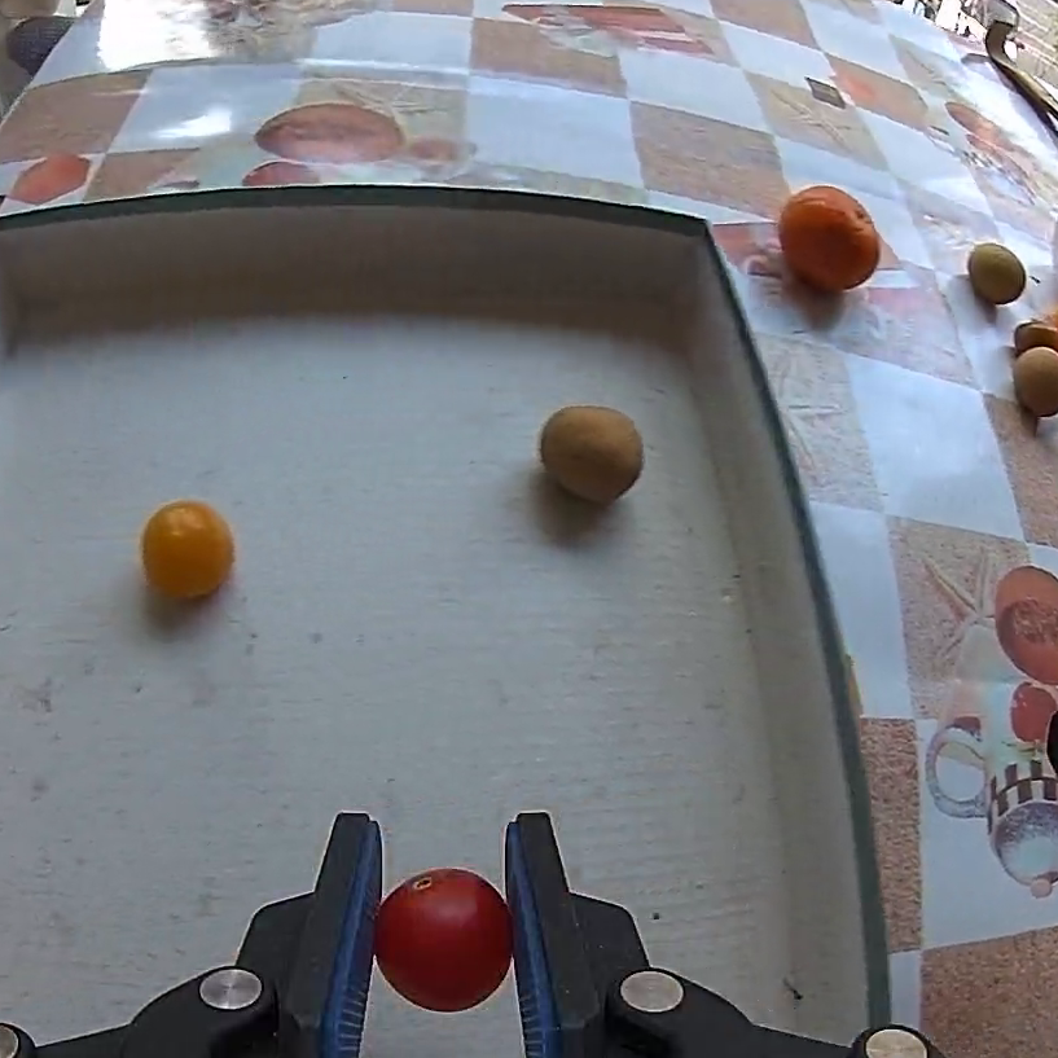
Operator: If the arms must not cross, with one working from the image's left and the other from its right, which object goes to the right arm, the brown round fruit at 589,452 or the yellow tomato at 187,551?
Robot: the brown round fruit
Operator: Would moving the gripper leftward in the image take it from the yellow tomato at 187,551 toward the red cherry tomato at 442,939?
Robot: no
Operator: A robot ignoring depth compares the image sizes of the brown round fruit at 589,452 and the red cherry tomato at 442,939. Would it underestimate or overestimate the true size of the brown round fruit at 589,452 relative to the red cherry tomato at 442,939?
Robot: underestimate
